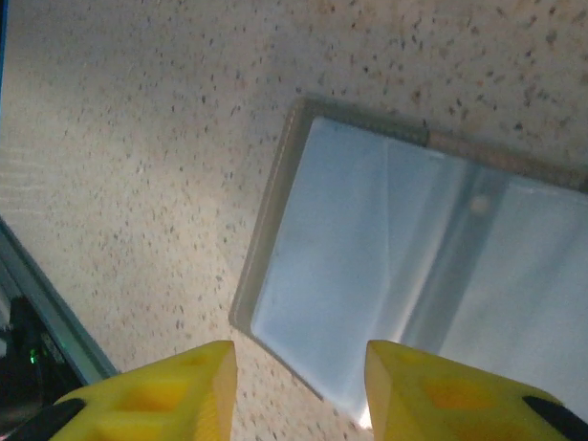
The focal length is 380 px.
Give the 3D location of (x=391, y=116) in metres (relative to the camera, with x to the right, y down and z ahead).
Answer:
(0.034, -0.036, 0.130)

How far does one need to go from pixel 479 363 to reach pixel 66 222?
1.054 ft

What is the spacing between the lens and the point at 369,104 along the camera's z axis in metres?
0.135

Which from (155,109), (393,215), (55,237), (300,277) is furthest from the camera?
(55,237)

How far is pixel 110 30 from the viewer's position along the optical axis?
10.23 inches

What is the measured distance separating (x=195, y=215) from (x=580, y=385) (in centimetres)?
17.0

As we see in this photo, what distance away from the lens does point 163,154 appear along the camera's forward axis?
219 millimetres

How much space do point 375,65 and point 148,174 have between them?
0.155 meters

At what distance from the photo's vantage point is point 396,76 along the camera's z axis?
128mm

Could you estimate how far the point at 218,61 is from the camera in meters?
0.187

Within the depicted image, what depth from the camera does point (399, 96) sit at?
12.8 centimetres

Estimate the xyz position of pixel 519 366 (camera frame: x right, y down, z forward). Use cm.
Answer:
(6.3, 4.1, 10.3)

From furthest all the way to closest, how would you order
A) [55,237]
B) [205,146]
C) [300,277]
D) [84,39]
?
[55,237], [84,39], [205,146], [300,277]

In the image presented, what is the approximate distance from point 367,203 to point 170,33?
161 millimetres

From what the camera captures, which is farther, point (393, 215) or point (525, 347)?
point (393, 215)

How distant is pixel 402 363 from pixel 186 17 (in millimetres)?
206

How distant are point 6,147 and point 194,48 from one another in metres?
0.353

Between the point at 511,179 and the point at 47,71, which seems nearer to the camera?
the point at 511,179

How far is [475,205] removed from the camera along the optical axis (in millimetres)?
113

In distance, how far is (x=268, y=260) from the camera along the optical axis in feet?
0.549

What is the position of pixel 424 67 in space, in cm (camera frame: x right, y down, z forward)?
(4.3, -5.0, 12.2)

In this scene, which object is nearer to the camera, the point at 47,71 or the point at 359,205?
the point at 359,205

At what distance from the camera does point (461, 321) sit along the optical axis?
115mm
